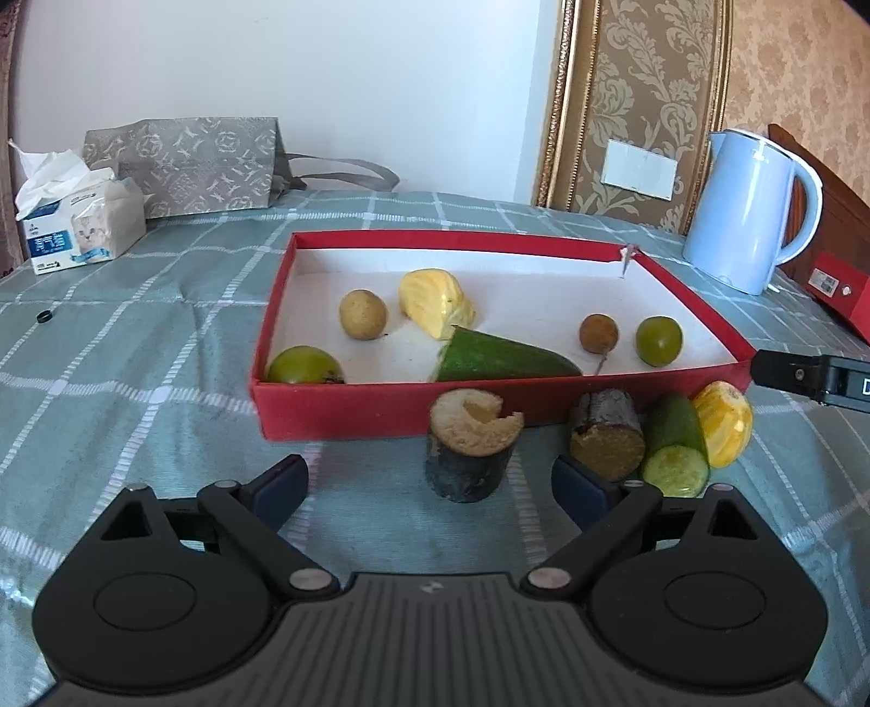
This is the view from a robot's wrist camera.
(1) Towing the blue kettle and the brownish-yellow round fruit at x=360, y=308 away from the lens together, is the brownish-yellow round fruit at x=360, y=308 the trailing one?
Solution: yes
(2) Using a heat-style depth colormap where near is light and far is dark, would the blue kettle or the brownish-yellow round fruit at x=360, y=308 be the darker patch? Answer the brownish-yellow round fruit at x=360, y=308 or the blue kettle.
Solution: the blue kettle
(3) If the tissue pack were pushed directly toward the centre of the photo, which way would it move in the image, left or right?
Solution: right
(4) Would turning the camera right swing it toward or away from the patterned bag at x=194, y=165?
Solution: away from
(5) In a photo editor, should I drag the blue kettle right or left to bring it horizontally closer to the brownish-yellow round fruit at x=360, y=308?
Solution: left
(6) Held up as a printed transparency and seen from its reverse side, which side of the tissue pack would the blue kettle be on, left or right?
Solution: left
